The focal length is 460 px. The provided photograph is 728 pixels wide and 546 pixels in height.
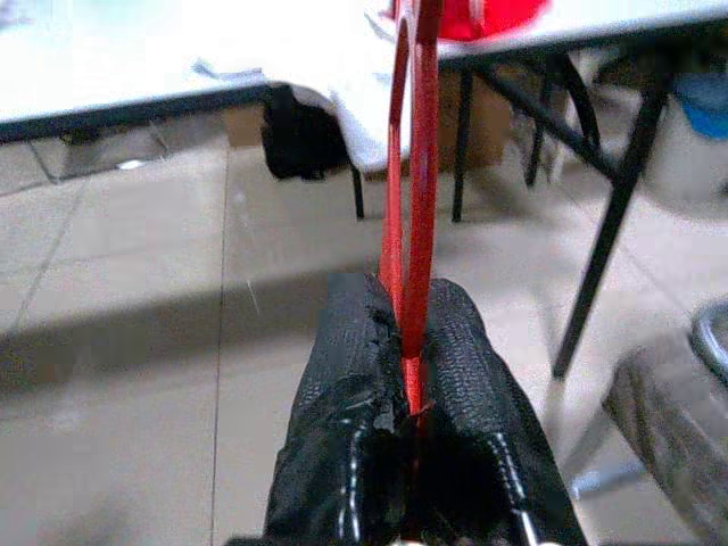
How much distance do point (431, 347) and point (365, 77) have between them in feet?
1.34

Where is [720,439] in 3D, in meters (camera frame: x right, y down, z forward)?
(0.359, 0.172, 0.456)

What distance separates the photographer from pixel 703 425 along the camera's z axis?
467 millimetres

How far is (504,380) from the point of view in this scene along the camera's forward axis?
0.06 m

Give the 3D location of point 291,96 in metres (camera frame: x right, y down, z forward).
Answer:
(-0.064, -0.156, 0.419)

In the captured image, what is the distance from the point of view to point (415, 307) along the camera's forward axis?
0.230ft

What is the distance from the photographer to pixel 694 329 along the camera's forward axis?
1.736 feet

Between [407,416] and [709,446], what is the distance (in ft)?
1.79

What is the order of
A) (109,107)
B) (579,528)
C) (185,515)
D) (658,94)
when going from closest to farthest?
(579,528) → (109,107) → (658,94) → (185,515)

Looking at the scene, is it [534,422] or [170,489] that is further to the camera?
[170,489]

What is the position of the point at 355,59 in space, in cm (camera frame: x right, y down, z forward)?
(-0.6, -19.3, 42.5)

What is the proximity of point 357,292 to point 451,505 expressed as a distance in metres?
0.03

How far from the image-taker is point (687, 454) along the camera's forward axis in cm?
47.3

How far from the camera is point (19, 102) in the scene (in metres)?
0.43

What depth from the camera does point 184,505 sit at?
0.83 meters

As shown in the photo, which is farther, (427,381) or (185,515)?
(185,515)

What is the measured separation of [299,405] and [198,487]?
0.93m

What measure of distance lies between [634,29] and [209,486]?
946 mm

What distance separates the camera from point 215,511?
82.3 centimetres

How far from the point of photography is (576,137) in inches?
28.56

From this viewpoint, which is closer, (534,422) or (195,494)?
(534,422)

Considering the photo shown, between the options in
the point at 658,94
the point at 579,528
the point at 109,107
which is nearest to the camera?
the point at 579,528

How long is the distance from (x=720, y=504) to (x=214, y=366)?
3.001 ft
